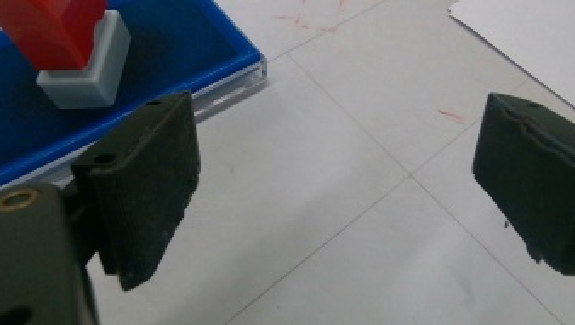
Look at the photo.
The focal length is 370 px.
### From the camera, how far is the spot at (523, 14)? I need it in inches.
8.2 inches

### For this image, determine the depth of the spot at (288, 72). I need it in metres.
0.190 metres

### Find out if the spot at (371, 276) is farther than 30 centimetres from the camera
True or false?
false

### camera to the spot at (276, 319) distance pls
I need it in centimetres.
13.4 centimetres

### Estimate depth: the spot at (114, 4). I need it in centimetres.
19.4 centimetres

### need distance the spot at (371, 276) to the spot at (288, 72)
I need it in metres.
0.108 metres

